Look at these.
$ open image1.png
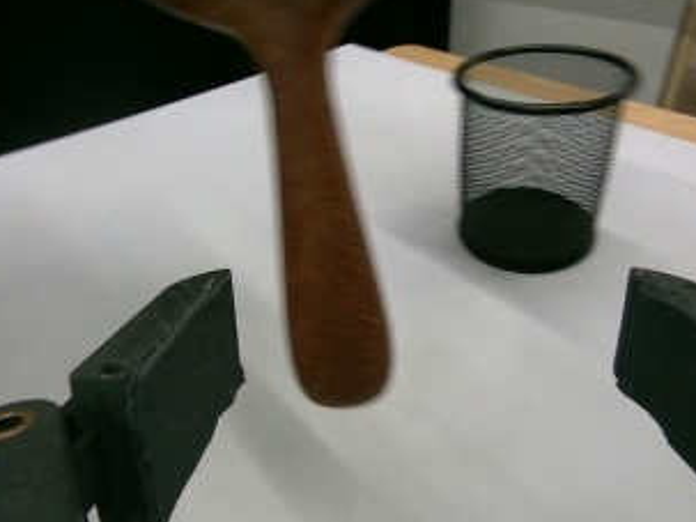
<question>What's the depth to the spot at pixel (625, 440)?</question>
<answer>Approx. 19.2 centimeters.</answer>
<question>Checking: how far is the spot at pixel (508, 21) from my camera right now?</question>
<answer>Approx. 154.4 centimeters.</answer>
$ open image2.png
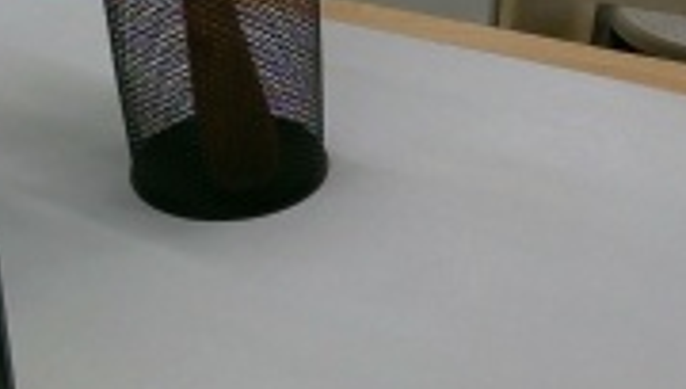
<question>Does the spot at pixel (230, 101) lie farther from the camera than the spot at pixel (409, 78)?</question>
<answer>Nope.</answer>
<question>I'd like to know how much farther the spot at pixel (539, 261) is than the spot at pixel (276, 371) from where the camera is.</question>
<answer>Approx. 4.8 centimeters.</answer>
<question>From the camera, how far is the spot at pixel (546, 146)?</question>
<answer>Approx. 37.1 centimeters.</answer>
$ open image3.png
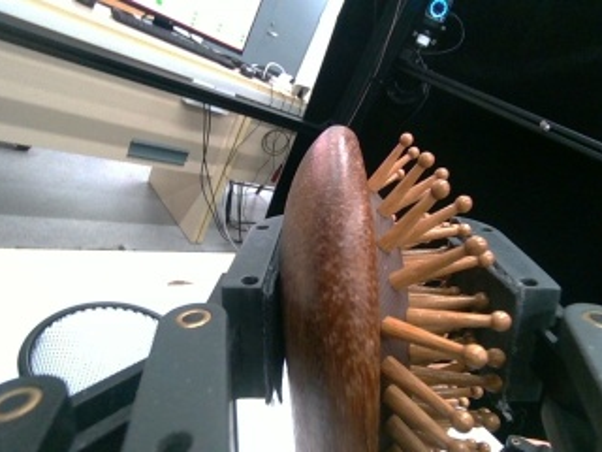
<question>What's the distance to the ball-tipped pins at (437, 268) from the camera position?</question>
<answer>Approx. 8.8 centimeters.</answer>
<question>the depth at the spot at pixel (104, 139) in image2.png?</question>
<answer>Approx. 38.2 centimeters.</answer>
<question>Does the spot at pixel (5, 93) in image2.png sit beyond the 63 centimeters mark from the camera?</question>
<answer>Nope.</answer>
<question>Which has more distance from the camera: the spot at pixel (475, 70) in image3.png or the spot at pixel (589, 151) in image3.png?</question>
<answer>The spot at pixel (475, 70) in image3.png.</answer>
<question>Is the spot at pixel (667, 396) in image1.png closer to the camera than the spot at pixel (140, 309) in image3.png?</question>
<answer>Yep.</answer>
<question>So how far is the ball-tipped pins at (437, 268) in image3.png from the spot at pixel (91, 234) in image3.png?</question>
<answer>Approx. 168.0 centimeters.</answer>
